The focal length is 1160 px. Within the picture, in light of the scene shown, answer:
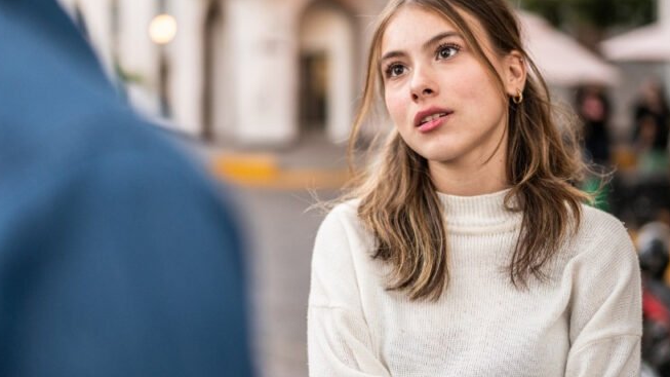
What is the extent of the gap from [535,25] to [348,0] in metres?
20.7

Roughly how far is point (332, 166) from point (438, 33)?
25563 mm

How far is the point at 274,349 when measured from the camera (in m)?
8.25

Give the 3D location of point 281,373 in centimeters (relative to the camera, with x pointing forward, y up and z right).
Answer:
(753, -120, -35)

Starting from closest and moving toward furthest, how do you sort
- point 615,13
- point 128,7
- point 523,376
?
point 523,376 < point 615,13 < point 128,7

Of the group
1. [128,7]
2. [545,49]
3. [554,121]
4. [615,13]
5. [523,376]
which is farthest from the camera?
[128,7]

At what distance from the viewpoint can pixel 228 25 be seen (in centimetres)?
3651

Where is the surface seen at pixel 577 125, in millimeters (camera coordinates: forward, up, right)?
(2662, 144, 558)

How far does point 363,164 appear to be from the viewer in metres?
2.70

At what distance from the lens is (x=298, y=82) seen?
3652 centimetres

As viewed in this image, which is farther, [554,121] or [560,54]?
[560,54]

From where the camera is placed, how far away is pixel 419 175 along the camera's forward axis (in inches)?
89.6

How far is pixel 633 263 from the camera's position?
84.2 inches

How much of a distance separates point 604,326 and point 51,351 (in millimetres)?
1552

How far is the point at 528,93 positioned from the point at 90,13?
41.3m

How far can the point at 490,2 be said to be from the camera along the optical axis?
222 centimetres

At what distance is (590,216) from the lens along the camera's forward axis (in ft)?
7.19

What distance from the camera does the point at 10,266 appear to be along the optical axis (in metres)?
0.62

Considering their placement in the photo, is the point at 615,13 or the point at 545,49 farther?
the point at 615,13

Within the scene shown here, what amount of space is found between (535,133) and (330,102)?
34.4m

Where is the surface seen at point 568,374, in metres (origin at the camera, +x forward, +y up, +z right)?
(2.03, -0.33, 0.41)

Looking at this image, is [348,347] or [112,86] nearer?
[112,86]

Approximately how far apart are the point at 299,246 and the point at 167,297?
13517mm
